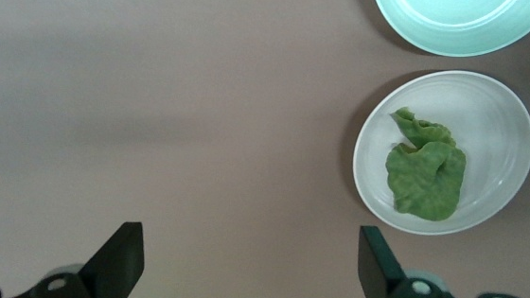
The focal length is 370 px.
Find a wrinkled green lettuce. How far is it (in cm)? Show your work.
Position in the image: (426, 171)
Edge pixels: (386, 160), (464, 170)
Size in pixels = sqrt((464 - 386)^2 + (170 - 160)^2) = 79 px
Physical size ≈ 8.3 cm
Depth = focal length * physical size / size in pixels = 370 * 8.3 / 79 = 38.9 cm
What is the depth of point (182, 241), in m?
0.469
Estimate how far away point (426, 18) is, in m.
0.374
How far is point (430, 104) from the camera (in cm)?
40.6
